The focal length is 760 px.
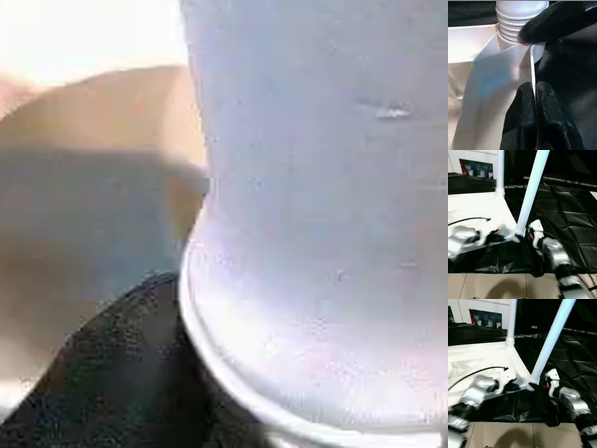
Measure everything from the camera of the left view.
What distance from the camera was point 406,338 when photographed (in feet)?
0.240

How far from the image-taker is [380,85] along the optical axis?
0.188ft

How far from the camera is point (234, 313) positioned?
82 mm

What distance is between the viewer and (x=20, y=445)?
7.2 cm

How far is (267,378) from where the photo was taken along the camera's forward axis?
81 millimetres

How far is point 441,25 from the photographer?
0.053 m

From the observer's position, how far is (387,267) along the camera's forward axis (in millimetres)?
69

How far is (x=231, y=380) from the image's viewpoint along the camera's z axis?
0.274 feet

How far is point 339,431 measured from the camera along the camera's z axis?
78 mm
